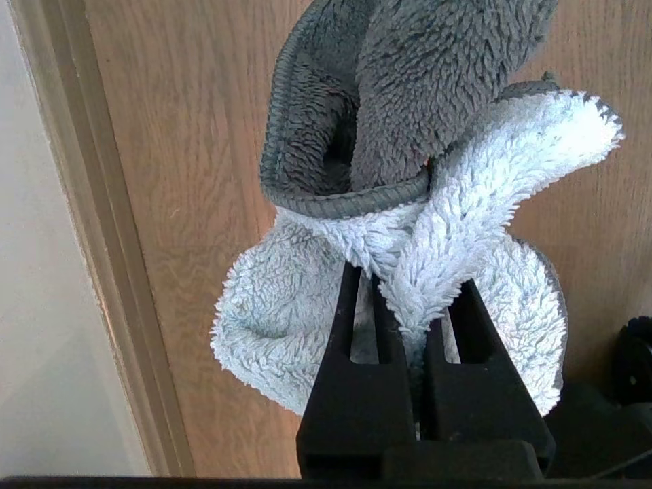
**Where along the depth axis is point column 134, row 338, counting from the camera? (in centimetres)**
50.4 cm

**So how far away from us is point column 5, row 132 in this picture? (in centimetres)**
35.1 cm

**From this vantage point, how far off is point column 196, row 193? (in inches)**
19.2 in

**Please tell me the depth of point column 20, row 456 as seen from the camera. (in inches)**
14.8 in

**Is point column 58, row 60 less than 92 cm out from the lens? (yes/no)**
Yes

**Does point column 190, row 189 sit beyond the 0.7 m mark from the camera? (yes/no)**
No

